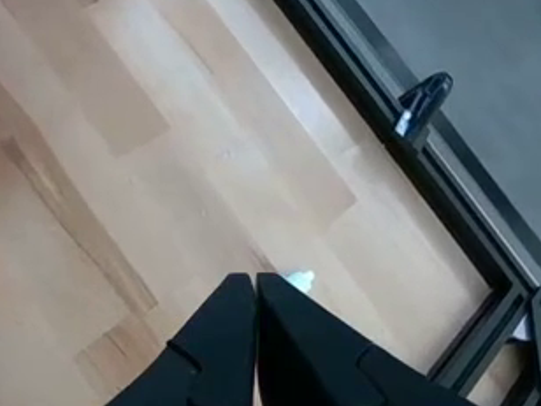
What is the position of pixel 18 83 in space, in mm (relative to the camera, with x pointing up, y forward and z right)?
(70, 321, -147)

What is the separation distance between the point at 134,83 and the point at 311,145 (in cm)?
13.1

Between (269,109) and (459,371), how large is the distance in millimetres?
213

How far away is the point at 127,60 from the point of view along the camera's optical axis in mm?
361

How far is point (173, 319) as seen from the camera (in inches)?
12.57

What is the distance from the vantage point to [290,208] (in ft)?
1.254

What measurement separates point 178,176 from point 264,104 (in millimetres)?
89

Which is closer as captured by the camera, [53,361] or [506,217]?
[53,361]

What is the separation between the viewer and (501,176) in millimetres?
1877

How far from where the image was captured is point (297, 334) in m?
0.080

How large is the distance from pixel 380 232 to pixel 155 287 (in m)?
0.170

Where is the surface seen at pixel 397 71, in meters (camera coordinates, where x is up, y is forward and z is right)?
(0.407, 1.819, 0.388)

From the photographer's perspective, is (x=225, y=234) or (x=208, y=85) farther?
(x=208, y=85)

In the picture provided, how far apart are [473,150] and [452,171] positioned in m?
1.512

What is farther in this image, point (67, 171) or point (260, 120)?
point (260, 120)

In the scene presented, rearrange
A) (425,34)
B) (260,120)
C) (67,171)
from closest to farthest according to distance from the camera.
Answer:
(67,171) < (260,120) < (425,34)

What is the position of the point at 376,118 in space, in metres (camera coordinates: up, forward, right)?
(0.062, 0.433, 0.077)

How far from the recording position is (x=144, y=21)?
0.377 meters

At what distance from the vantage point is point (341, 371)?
69 mm

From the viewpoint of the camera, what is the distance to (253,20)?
1.385 feet

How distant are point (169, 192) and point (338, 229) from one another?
0.395 feet

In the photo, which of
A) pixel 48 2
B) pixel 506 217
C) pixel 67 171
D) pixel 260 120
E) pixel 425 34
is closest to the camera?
pixel 67 171

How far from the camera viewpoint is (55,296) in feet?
0.958
